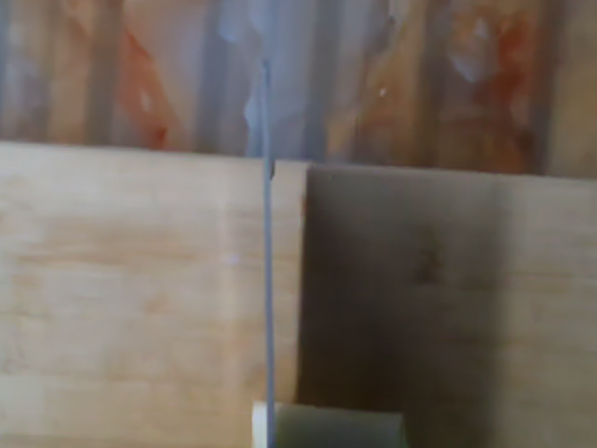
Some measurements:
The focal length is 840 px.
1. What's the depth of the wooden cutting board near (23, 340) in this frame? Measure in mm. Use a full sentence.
The wooden cutting board near (23, 340) is at a depth of 285 mm.
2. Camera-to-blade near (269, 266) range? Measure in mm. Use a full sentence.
Seen from the camera, the blade near (269, 266) lies at a depth of 285 mm.
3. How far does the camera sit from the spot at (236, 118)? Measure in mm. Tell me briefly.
The spot at (236, 118) sits 307 mm from the camera.
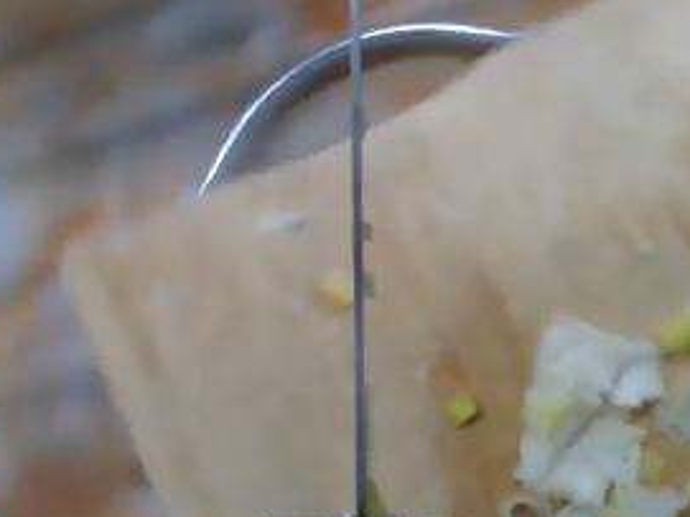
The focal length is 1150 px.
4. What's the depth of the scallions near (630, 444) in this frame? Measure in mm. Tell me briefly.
The scallions near (630, 444) are at a depth of 361 mm.
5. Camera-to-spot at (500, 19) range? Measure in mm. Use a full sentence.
Seen from the camera, the spot at (500, 19) lies at a depth of 367 mm.
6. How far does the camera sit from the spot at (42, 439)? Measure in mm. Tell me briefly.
The spot at (42, 439) sits 421 mm from the camera.
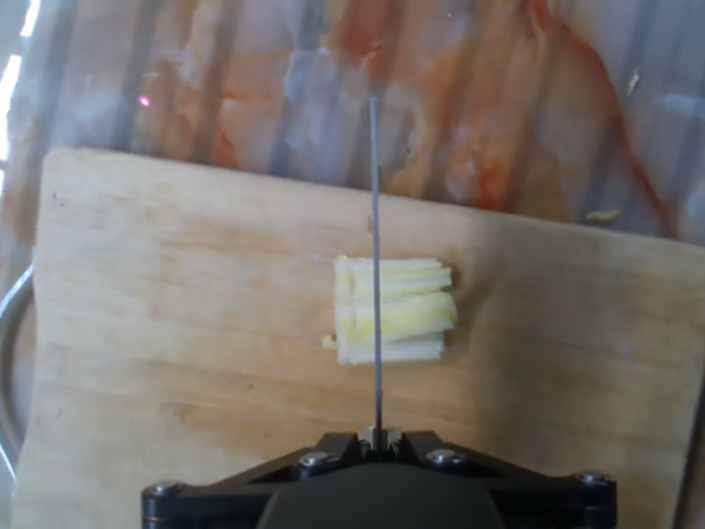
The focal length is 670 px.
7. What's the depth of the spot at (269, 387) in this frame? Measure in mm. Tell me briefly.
The spot at (269, 387) is at a depth of 337 mm.
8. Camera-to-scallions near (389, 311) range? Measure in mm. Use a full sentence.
Seen from the camera, the scallions near (389, 311) lie at a depth of 323 mm.
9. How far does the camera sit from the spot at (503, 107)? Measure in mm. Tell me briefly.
The spot at (503, 107) sits 328 mm from the camera.
